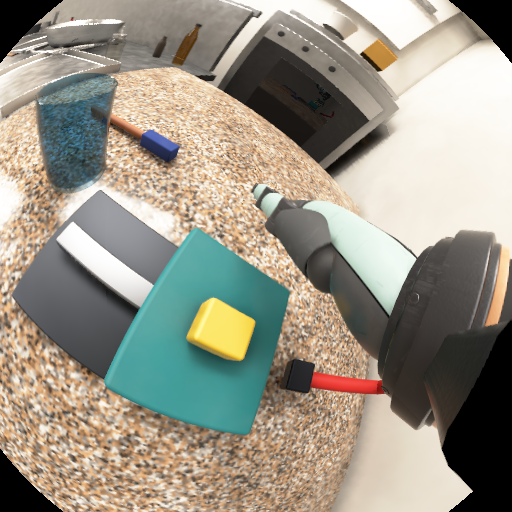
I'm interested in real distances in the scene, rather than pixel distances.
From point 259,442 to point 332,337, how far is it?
0.749 feet

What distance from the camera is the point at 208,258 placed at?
0.15 m

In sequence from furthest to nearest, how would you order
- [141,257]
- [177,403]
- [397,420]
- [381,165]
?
[381,165]
[397,420]
[141,257]
[177,403]

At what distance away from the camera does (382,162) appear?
770mm

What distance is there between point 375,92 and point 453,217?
0.86 m

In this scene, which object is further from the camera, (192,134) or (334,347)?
(192,134)

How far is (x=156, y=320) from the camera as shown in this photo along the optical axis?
106mm

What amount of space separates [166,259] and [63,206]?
0.540 ft

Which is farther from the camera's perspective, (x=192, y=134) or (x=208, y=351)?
(x=192, y=134)

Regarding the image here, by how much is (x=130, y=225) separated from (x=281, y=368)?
27.0cm

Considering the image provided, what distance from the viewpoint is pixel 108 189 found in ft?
0.65

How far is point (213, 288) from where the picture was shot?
0.14 meters

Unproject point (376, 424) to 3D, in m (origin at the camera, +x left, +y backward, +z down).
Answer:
(-0.258, -0.241, 0.361)

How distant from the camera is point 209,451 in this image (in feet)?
0.44

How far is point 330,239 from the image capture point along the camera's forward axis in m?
0.08

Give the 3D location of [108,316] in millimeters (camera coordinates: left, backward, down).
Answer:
(140, -140, 58)

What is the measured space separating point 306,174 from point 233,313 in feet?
1.85

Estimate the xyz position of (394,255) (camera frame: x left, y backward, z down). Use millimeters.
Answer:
(-45, -52, 0)

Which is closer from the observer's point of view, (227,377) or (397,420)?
(227,377)

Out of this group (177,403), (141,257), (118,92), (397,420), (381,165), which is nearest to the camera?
(177,403)

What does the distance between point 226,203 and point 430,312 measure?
312mm

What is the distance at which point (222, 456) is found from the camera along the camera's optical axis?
13.8cm

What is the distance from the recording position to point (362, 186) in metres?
0.83
